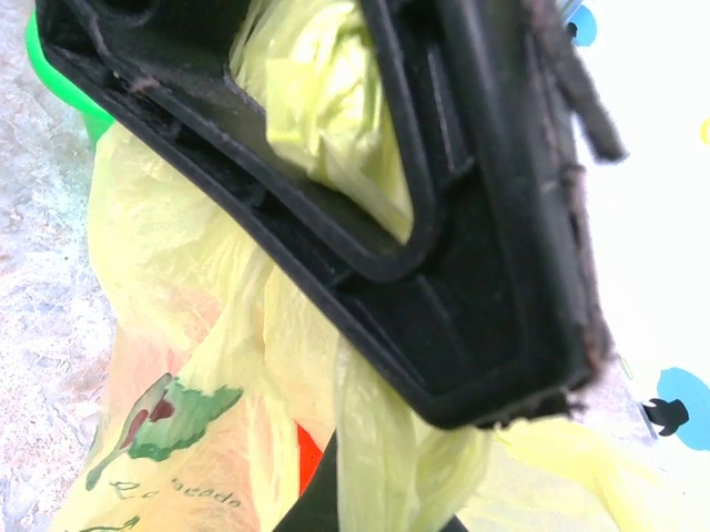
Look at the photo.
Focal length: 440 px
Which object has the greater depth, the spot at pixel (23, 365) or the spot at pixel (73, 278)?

The spot at pixel (73, 278)

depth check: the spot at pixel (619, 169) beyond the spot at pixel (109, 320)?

Yep

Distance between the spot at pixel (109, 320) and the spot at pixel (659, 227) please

~0.58 metres

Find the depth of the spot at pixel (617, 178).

~0.57 metres

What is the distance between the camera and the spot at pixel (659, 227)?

~0.52 metres

